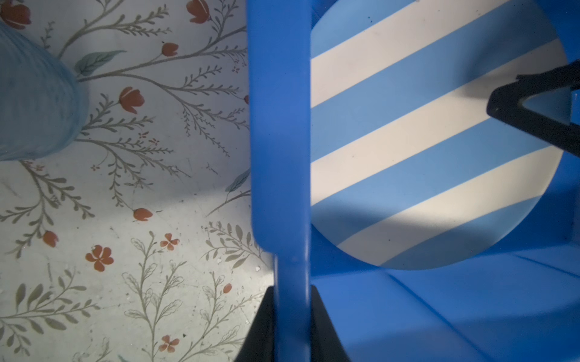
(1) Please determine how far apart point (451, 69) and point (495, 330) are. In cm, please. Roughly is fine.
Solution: 15
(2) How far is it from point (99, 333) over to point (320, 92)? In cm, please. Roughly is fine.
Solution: 23
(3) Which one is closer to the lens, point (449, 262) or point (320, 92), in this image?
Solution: point (320, 92)
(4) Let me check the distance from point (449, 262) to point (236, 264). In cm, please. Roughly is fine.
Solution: 17
